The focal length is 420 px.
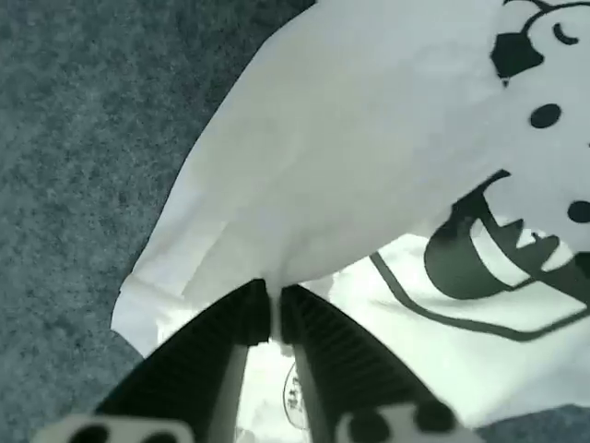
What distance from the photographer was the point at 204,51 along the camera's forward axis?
0.572ft

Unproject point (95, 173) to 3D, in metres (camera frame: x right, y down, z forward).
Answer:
(-0.090, -0.022, 0.190)

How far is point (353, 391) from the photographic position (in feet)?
0.28

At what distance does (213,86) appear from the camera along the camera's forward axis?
177 mm

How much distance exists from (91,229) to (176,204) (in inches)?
1.86

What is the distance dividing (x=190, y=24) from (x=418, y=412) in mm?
165

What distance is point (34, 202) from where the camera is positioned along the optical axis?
0.641 ft

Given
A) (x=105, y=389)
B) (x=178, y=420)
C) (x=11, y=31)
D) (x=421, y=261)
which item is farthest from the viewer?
(x=105, y=389)

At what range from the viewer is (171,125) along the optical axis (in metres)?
0.18

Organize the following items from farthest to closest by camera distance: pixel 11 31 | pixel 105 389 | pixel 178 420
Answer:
pixel 105 389, pixel 11 31, pixel 178 420

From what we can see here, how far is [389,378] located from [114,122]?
15.8 centimetres

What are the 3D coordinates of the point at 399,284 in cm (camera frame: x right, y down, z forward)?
(4.1, 2.4, 15.9)

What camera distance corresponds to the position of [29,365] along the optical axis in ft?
0.70

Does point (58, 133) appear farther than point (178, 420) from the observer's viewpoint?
Yes

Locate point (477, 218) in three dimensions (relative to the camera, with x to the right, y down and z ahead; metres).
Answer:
(0.067, -0.002, 0.153)

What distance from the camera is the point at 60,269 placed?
201mm

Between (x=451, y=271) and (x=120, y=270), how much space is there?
14.8cm

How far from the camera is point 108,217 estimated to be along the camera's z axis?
194 millimetres

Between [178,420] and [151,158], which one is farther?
[151,158]

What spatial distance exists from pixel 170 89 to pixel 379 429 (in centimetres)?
15.7

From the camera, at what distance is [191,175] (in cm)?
17.6

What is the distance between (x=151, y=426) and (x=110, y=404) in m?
0.01

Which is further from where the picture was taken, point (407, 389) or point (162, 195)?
point (162, 195)
